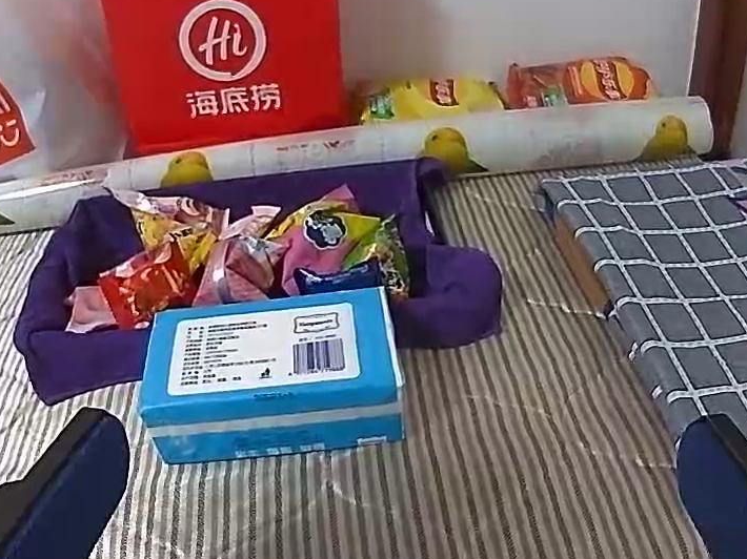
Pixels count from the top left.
- Which way along the image's horizontal axis does the purple fabric basket at (54, 346) need to go to meet the patterned paper roll? Select left or right.
a. left
b. right
- b
- Moving the patterned paper roll horizontally to reach the folded checked cloth at (738, 302): right or left?
a. left
b. right
- b
- Hey, how would you shift the folded checked cloth at (738, 302) so it ends up where the red paper bag at (224, 30) is? Use the camera's left/right, up/down and forward/back.
a. 42 cm to the right; 24 cm up; 14 cm forward
b. 42 cm to the left; 24 cm up; 14 cm forward
c. 42 cm to the right; 24 cm down; 14 cm forward
d. 42 cm to the left; 24 cm down; 14 cm forward
- b
- If the blue tissue pack at (275, 371) marks the destination, how far should the folded checked cloth at (738, 302) travel left/right, up/down and forward/back as the camera sees it?
a. 33 cm to the right; 3 cm down; 8 cm back
b. 33 cm to the right; 3 cm up; 8 cm back
c. 33 cm to the left; 3 cm up; 8 cm back
d. 33 cm to the left; 3 cm down; 8 cm back
- d
- Is the blue tissue pack less than 4 cm in width?
a. Yes
b. No
- b
- To get to the folded checked cloth at (738, 302), what vertical direction in the photo does the patterned paper roll need to move in?
a. down
b. up
- a
- The purple fabric basket at (54, 346) stays where it is. Does the red paper bag at (224, 30) need to move up or down in the image to get there?
a. up
b. down
- b
